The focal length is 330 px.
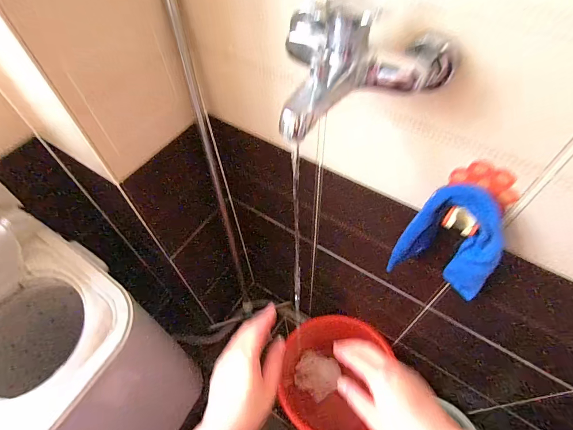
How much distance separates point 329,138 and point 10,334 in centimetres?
75.3

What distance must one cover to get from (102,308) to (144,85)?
397mm

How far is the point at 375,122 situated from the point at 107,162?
0.448 metres

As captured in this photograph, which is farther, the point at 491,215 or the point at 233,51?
the point at 233,51

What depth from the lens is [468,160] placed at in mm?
438

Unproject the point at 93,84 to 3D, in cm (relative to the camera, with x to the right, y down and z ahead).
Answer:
(-29.1, -19.6, 50.0)

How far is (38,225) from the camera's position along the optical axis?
0.644 meters

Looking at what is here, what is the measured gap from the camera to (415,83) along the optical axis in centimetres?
36.1

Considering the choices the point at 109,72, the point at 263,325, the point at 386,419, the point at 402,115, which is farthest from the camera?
the point at 109,72

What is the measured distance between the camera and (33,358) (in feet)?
2.364

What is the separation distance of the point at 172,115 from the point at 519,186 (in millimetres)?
581

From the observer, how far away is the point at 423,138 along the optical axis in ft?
1.494

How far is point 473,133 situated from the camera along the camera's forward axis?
412 mm

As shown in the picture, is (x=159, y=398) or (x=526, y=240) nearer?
(x=526, y=240)

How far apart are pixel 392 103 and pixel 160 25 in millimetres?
394

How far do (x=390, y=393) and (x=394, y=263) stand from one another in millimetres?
267

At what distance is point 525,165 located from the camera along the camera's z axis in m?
0.400

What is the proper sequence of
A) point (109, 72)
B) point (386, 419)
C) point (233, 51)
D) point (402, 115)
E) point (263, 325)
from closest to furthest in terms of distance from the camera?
point (386, 419) → point (263, 325) → point (402, 115) → point (109, 72) → point (233, 51)

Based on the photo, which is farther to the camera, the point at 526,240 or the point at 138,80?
the point at 138,80

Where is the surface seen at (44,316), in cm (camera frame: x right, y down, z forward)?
(-54.4, 22.8, 74.4)

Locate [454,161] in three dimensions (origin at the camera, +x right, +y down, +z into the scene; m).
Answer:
(0.229, -0.072, 0.451)

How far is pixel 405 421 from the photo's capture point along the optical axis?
343 millimetres

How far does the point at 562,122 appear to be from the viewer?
35.3cm
